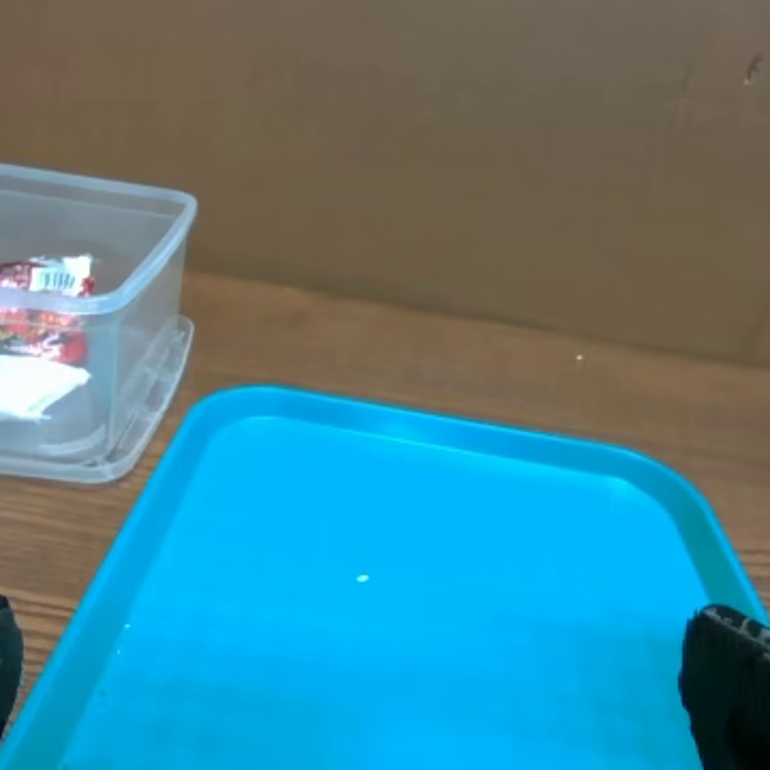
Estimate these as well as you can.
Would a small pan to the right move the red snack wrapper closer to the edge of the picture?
Yes.
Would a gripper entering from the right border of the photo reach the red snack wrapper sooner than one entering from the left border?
No.
